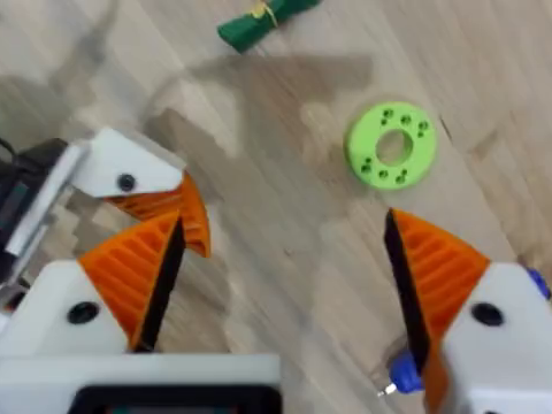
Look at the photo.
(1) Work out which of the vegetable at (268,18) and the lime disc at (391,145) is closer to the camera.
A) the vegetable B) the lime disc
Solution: A
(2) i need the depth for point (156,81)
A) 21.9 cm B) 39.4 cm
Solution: B
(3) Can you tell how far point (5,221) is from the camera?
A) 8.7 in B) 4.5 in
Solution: A
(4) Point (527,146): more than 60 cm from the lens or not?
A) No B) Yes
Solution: A
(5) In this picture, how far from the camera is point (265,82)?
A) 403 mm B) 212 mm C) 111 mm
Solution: A
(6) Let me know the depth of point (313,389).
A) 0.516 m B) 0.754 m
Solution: A
